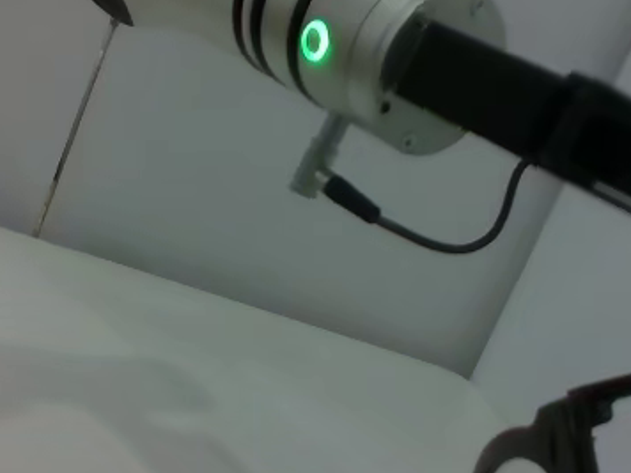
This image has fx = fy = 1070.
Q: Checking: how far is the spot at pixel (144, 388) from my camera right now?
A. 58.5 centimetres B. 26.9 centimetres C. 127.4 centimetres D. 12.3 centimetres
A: A
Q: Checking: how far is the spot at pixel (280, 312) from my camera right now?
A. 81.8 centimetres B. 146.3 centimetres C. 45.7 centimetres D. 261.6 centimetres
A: A
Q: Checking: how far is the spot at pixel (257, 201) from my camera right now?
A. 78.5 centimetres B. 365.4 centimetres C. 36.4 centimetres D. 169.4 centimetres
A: A
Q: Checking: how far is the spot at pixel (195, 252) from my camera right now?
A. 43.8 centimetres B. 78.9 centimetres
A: B
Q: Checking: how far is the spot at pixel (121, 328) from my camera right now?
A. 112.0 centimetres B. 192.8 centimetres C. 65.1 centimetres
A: C
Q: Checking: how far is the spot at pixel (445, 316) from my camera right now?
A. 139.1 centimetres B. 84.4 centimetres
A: B
